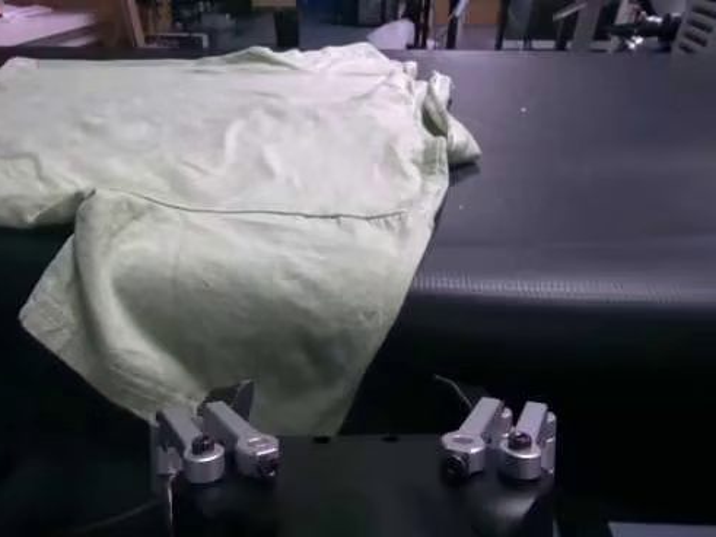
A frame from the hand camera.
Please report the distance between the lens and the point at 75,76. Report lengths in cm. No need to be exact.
About 55 cm
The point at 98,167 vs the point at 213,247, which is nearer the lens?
The point at 213,247
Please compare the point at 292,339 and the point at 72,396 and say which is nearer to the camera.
The point at 292,339
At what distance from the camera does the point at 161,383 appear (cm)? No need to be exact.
About 22 cm
